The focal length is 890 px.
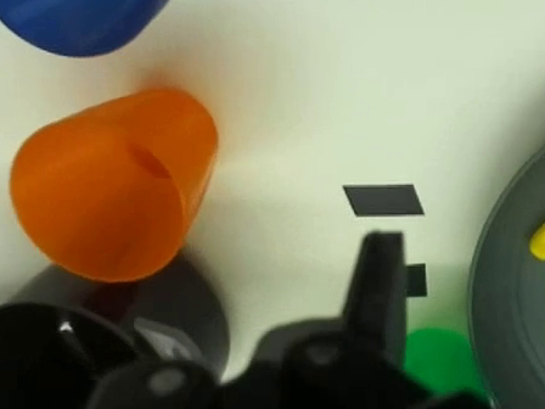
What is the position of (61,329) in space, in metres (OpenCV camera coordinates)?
(-0.113, 0.068, 0.538)

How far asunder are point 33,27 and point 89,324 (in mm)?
193

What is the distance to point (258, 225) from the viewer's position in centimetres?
48.8

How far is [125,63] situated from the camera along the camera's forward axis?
0.469 metres

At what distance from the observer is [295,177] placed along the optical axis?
1.541ft

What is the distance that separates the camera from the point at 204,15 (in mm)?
445

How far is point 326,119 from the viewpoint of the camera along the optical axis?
450 mm

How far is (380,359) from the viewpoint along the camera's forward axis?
0.117 m

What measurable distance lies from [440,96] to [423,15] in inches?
1.63

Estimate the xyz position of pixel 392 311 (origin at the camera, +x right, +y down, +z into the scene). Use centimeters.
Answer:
(1.8, 1.6, 13.2)

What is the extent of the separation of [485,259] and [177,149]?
154 mm

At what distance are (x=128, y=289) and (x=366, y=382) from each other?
35.6cm

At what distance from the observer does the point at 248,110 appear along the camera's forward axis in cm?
46.1

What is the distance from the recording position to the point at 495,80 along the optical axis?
41.6 cm

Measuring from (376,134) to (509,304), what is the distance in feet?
0.367

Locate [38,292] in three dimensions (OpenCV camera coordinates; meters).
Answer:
(-0.105, 0.040, 0.451)

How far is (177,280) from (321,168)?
9.3 cm

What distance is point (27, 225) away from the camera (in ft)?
1.409
